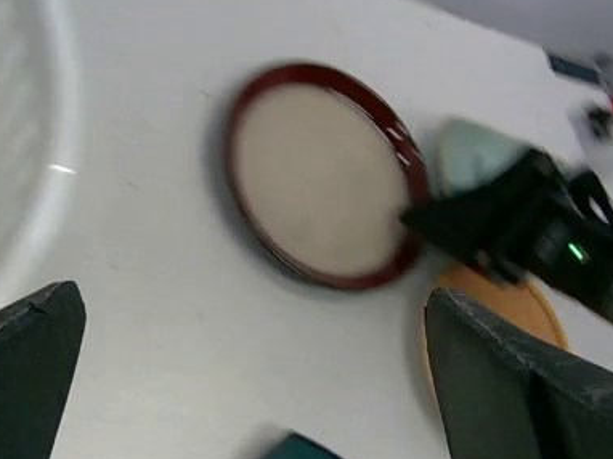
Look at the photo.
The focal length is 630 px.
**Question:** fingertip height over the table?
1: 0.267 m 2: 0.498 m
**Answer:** 1

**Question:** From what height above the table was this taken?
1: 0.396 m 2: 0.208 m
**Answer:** 1

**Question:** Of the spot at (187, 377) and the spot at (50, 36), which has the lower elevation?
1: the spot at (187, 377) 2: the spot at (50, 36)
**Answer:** 1

